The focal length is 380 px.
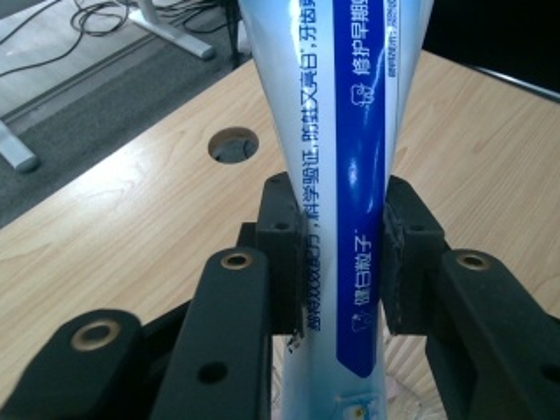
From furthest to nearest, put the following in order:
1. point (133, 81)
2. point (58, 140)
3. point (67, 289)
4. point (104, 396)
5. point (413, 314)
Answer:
point (133, 81), point (58, 140), point (67, 289), point (413, 314), point (104, 396)

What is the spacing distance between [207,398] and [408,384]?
0.738 ft

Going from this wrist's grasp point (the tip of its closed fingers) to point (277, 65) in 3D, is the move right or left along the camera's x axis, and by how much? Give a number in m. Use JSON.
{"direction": "left", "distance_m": 0.019}

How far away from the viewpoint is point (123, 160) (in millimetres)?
368

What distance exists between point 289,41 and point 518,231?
0.930ft

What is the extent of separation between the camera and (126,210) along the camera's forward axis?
13.15 inches

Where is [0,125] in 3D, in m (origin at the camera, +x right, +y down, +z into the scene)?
(-0.901, -0.276, 1.299)

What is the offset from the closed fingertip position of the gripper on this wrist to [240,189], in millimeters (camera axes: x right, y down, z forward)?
(-52, -20, 226)

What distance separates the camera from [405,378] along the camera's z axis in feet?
0.777

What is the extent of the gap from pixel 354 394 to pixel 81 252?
0.283 metres

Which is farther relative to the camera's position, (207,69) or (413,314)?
(207,69)

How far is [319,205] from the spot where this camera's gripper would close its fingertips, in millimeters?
24

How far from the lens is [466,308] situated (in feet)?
0.205

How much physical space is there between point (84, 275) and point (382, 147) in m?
0.284

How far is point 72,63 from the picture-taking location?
4.943 ft

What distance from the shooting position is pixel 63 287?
0.298 m

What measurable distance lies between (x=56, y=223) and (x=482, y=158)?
0.376m

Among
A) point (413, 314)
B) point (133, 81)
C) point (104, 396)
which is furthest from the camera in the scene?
point (133, 81)

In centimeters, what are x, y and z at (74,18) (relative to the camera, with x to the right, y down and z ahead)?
(-87.9, -82.5, 169.6)

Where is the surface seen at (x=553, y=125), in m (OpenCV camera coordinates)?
(0.268, -0.083, 0.349)

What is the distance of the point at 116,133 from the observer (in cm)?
128.0

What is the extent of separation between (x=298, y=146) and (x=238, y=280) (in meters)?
0.035

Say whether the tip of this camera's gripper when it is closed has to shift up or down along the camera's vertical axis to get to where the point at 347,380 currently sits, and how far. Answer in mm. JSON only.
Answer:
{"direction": "down", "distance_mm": 40}

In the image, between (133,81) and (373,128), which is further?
(133,81)

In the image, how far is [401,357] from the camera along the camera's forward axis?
24.4 cm

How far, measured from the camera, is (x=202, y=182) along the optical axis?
34.4cm

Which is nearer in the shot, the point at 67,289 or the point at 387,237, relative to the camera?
the point at 387,237
